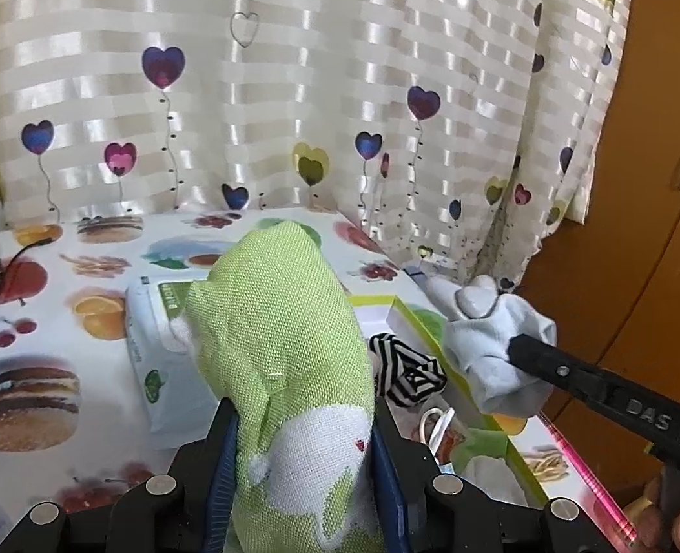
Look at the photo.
How far away does the point at (544, 250) sit from the point where this was shot (cm)? Number only. 96.2
Depth to the point at (68, 88), please. Measure in cm. Number only. 38.0
How far away does the point at (345, 199) sit from the point where this was shot (cm)? Number only. 67.6
Check whether the point at (358, 163) lies at a greater depth than the point at (420, 391). yes
Assess if the point at (57, 481) is at a larger distance from the camera than the point at (128, 102). no
how far between the point at (68, 88) and the point at (57, 481)
Measure in cm. Number only. 45.7
How much is the distance from the point at (358, 163) to the point at (345, 199) (cm)? Number only. 7.4
